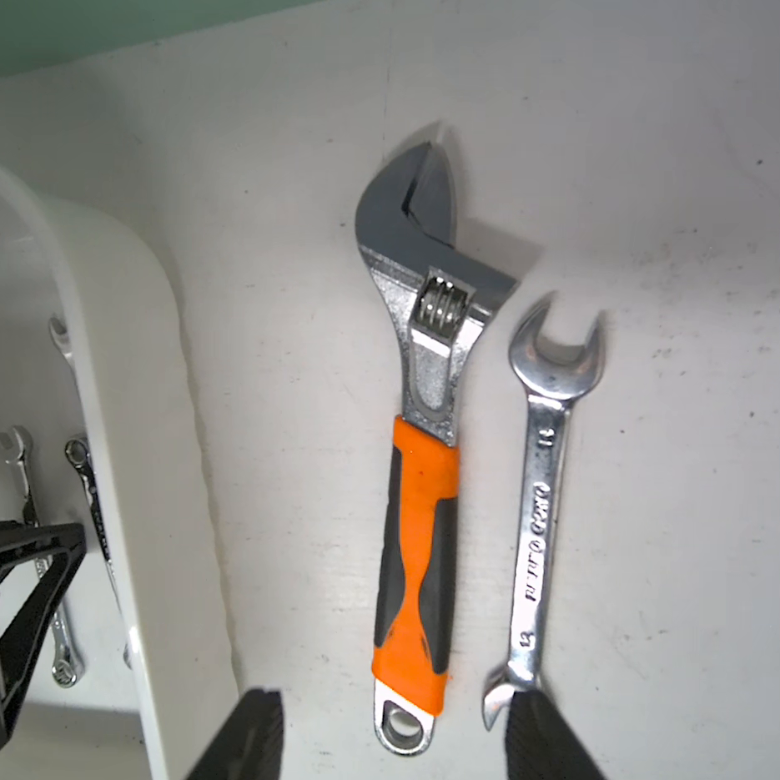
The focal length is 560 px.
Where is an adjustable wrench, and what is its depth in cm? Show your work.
Pixel: (442, 294)
Endpoints: (430, 143), (449, 653)
Size in the image = sqrt((449 - 430)^2 + (653 - 143)^2) = 510 px
Actual size ≈ 15.9 cm
Depth = focal length * actual size / size in the image = 560 * 15.9 / 510 = 17.5 cm
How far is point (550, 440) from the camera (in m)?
0.18
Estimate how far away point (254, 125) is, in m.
0.19
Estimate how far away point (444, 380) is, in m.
0.18
